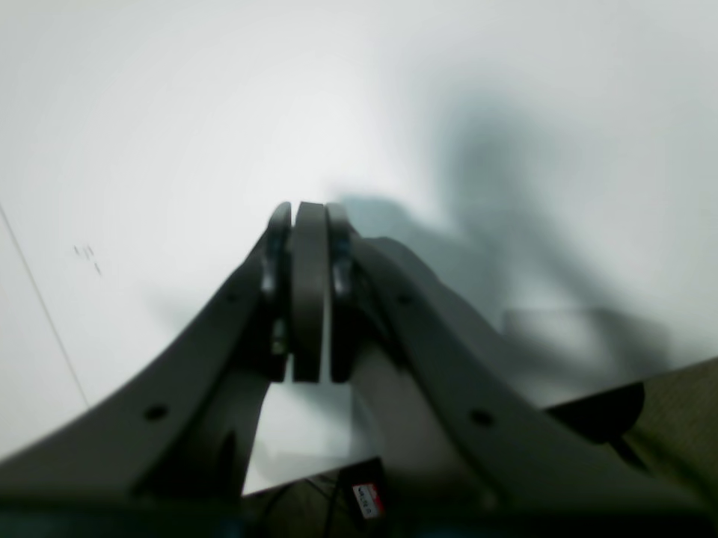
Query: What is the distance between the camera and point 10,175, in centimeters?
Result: approx. 17.5cm
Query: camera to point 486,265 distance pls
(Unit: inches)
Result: approx. 5.7in
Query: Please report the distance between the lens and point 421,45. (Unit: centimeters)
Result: approx. 14.2cm
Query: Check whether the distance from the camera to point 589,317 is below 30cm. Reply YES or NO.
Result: YES
